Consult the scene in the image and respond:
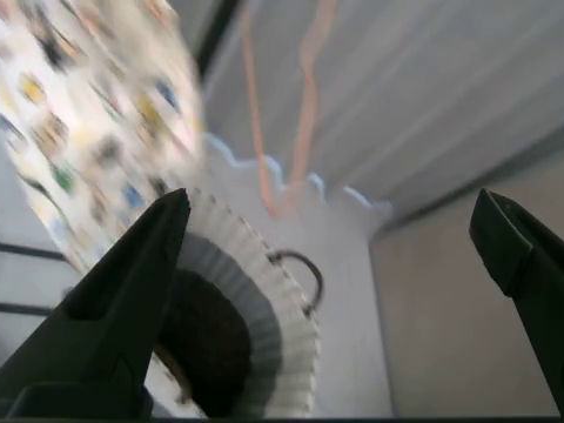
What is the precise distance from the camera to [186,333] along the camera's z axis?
1.047 meters

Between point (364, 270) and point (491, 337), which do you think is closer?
point (491, 337)

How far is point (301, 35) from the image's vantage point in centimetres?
98.0

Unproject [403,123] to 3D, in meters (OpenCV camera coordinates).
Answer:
(0.410, -0.295, 1.256)

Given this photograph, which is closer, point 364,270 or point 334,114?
point 334,114

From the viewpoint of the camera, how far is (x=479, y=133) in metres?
1.242

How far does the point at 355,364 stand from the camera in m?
1.282

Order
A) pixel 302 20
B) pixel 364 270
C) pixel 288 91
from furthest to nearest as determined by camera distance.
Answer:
pixel 364 270
pixel 288 91
pixel 302 20

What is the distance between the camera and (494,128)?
121.1 centimetres

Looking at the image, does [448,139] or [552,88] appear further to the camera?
[448,139]

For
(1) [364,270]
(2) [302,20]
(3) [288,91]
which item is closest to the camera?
(2) [302,20]

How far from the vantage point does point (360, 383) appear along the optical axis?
125.6 centimetres

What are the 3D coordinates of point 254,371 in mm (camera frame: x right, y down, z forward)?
(-66, 387, 919)

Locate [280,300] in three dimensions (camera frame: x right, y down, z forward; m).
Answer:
(-0.003, 0.197, 0.849)

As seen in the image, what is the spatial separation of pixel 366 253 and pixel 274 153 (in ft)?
1.781

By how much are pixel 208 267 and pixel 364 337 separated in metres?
0.691

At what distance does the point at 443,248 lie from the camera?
4.200ft

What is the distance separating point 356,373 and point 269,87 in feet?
3.182

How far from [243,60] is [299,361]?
785 mm

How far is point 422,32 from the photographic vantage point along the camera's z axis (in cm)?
95.9

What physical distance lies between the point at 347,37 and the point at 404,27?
0.147 metres

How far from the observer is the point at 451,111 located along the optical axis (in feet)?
3.896

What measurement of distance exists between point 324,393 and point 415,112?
94.4cm
